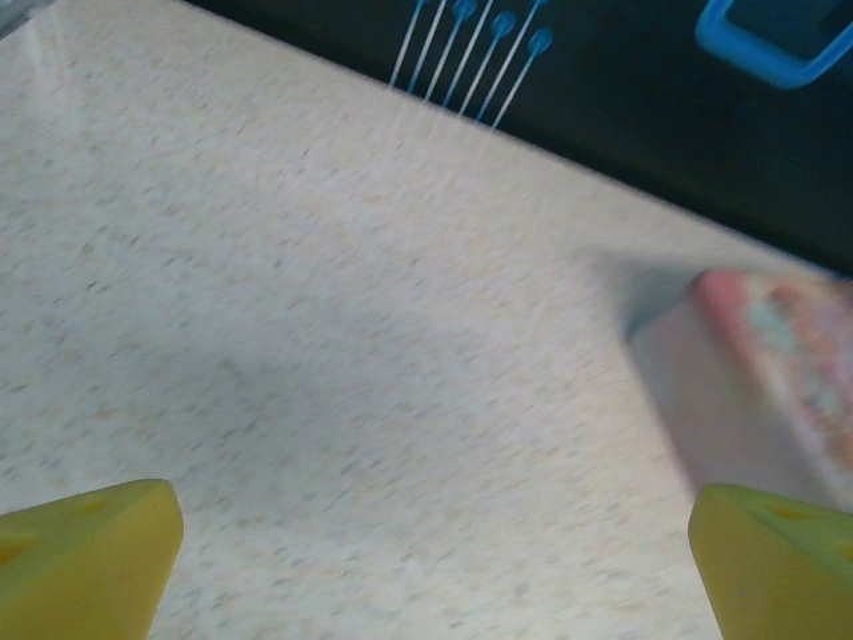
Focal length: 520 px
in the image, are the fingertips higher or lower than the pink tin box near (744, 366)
The fingertips are lower in the image.
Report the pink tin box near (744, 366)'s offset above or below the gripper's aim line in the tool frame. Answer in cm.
It's 9 cm down.
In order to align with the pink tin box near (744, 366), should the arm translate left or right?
Right for the pink tin box near (744, 366).
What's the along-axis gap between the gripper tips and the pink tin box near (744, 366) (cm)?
Roughly 20 cm ahead of the tips.
